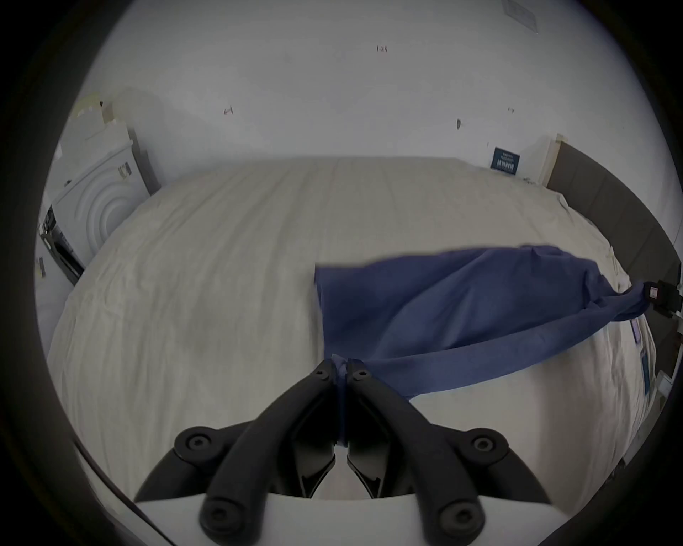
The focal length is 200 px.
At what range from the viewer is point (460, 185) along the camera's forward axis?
490 mm

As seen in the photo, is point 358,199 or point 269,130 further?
point 269,130

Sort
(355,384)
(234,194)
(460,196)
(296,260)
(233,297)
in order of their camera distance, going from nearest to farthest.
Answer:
(355,384)
(233,297)
(296,260)
(460,196)
(234,194)

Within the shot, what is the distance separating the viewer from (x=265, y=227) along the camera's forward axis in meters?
0.347

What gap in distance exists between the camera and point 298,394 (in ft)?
0.240

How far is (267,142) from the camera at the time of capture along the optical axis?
2.344 feet

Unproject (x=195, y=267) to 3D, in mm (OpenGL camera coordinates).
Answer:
(-250, 11, -284)

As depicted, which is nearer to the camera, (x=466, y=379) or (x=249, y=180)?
(x=466, y=379)

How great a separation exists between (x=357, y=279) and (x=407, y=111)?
2.575 feet

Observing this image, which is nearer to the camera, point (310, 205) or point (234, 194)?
point (310, 205)

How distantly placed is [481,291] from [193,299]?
0.384 metres

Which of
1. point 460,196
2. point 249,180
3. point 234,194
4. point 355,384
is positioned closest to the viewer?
point 355,384

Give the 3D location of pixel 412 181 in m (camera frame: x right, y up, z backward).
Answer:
(0.191, 0.251, -0.492)

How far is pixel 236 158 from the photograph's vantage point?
0.759 m

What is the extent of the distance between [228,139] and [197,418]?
101.0 centimetres

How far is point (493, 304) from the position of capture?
0.191m

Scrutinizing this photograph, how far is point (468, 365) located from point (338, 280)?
6.73 inches

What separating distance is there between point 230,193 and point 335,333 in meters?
0.514

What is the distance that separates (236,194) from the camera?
18.76 inches

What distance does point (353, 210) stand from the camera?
0.379 meters

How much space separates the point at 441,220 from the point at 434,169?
1.181 ft

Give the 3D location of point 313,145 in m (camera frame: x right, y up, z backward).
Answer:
(-0.120, 0.539, -0.733)

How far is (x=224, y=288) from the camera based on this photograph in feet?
0.825
